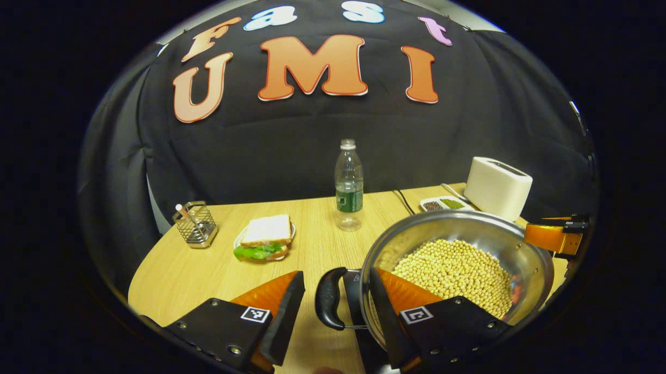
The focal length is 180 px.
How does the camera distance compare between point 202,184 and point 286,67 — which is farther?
point 202,184

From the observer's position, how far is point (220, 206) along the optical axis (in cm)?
54.1

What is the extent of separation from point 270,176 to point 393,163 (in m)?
0.484

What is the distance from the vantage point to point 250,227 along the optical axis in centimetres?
34.1

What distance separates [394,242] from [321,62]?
24.93 inches

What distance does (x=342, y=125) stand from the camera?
1.839ft

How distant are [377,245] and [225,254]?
1.155 ft

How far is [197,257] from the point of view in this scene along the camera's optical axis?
0.971 feet

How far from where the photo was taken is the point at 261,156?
0.604 m

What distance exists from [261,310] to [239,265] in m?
0.308

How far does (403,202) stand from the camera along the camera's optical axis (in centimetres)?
47.2

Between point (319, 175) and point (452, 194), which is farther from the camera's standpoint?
point (319, 175)

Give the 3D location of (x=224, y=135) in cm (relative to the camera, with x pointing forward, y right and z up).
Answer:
(54.3, -41.7, 22.5)

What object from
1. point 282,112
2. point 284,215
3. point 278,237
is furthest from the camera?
point 282,112

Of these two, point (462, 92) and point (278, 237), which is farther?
point (462, 92)

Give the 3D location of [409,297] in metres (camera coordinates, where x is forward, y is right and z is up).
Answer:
(0.079, 0.047, -0.078)

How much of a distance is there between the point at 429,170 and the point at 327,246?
0.582 meters

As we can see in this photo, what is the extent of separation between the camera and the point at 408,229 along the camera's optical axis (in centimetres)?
20.0

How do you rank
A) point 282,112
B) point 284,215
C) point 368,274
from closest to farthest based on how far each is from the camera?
point 368,274
point 284,215
point 282,112

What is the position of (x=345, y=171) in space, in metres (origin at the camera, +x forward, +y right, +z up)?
(0.337, 0.025, 0.034)

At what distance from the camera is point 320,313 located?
94 mm

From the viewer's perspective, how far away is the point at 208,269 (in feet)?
0.882

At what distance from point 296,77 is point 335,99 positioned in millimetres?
169
